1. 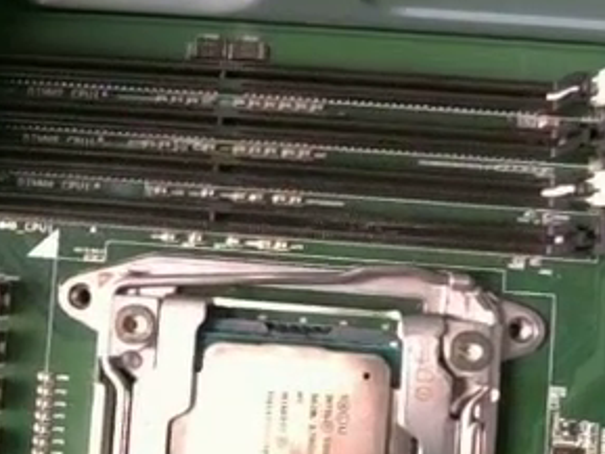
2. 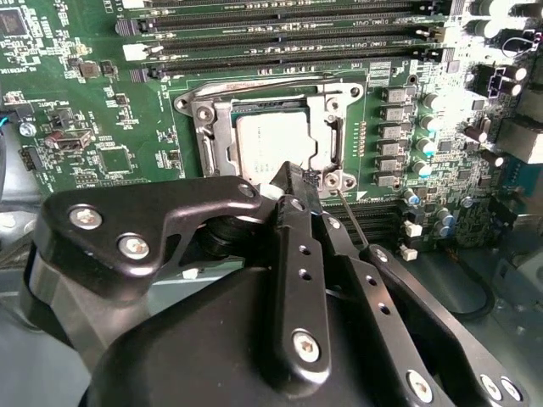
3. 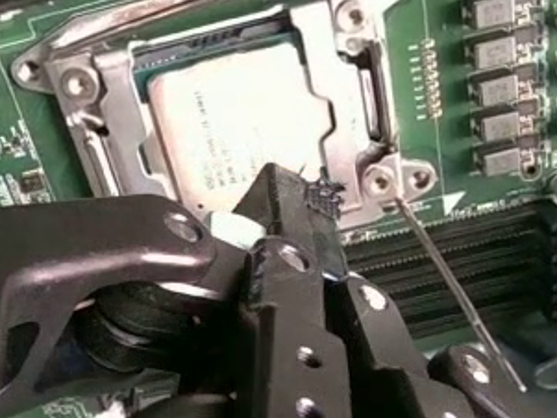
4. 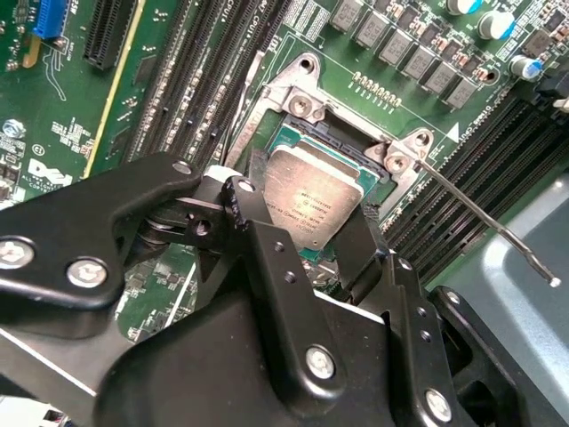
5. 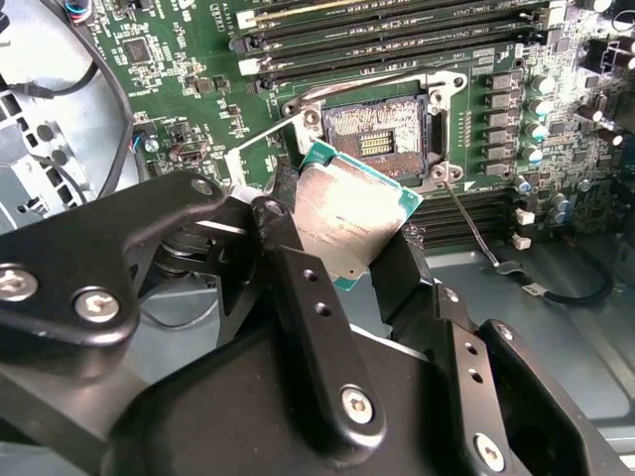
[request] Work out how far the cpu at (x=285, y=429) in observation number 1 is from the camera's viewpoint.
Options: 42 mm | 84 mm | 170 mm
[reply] 170 mm
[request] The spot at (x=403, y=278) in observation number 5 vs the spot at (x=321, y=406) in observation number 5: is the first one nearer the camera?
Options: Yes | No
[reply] No
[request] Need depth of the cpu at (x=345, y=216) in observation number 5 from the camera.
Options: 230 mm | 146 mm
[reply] 146 mm
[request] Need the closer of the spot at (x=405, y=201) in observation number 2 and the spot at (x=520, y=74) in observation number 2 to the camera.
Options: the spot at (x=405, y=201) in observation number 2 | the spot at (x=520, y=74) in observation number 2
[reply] the spot at (x=520, y=74) in observation number 2
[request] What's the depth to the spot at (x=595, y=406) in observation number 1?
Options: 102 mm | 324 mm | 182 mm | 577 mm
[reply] 182 mm
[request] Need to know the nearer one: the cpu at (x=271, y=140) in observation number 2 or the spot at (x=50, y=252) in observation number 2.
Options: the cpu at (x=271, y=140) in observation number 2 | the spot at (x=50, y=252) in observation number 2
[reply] the spot at (x=50, y=252) in observation number 2
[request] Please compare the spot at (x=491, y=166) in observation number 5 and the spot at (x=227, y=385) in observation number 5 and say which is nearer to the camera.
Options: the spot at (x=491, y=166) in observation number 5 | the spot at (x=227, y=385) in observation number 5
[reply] the spot at (x=227, y=385) in observation number 5
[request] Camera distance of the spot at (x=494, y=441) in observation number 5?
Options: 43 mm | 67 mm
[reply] 67 mm
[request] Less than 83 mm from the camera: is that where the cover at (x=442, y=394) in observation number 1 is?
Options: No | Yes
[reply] No
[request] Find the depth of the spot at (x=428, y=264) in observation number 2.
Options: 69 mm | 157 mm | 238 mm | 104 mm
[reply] 238 mm
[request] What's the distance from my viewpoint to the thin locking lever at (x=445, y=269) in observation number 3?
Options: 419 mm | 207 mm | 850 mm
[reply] 207 mm
